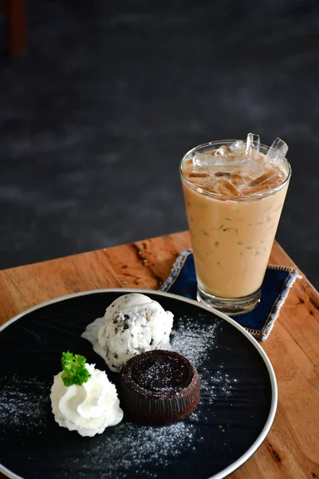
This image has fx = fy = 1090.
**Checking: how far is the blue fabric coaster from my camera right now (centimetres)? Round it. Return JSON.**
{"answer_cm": 97}

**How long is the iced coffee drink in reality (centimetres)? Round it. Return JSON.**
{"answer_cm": 15}

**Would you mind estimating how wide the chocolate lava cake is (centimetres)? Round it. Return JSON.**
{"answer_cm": 6}

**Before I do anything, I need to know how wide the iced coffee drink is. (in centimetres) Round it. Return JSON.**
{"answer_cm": 8}

